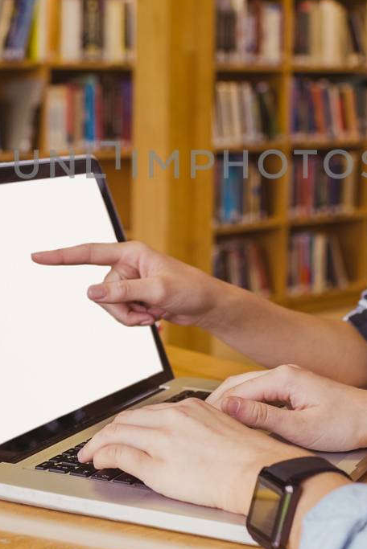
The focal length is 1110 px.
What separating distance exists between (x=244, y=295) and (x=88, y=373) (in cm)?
24

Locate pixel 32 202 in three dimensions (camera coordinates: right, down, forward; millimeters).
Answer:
(-153, -74, 1121)

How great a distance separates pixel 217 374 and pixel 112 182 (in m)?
3.29

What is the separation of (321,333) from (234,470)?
516mm

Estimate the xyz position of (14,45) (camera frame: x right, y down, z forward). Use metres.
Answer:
(-0.65, -0.88, 4.17)

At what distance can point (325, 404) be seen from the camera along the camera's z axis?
103 cm

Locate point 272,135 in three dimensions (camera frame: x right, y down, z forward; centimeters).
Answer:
(40, -63, 498)

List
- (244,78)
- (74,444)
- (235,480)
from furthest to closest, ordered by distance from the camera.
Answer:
(244,78)
(74,444)
(235,480)

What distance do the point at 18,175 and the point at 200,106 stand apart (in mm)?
2469

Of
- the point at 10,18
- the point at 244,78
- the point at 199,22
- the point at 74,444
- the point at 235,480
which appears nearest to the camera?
the point at 235,480

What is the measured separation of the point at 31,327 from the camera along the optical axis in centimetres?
107

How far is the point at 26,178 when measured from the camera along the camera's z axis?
1.13m

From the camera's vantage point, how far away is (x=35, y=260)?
104cm

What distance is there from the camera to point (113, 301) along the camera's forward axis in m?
1.11

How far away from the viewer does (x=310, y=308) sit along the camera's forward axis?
523cm

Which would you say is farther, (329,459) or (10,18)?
(10,18)

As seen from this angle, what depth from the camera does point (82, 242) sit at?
3.89ft

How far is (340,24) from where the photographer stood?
525 centimetres

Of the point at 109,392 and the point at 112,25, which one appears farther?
the point at 112,25

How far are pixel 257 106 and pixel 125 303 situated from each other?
3872 mm

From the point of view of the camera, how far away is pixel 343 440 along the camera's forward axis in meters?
1.02

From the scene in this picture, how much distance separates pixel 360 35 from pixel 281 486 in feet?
16.0

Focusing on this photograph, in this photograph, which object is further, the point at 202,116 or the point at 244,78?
the point at 244,78
